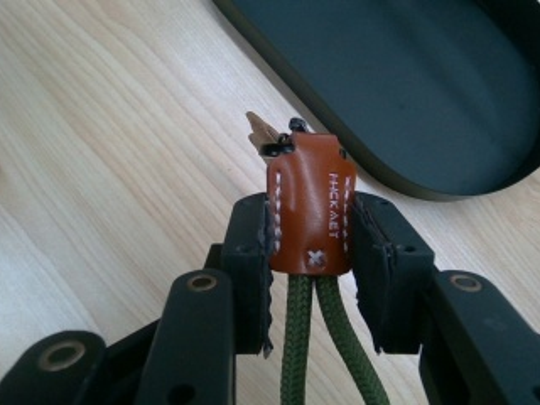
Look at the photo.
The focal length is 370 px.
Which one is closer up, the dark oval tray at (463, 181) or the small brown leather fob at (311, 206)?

the small brown leather fob

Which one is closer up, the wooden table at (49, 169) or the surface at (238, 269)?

the surface at (238, 269)

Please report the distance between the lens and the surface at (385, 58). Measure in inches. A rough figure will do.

approximately 10 in

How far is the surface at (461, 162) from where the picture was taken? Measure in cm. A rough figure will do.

approximately 24 cm

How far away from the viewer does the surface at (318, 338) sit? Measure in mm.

approximately 229 mm

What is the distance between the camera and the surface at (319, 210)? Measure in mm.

approximately 95 mm

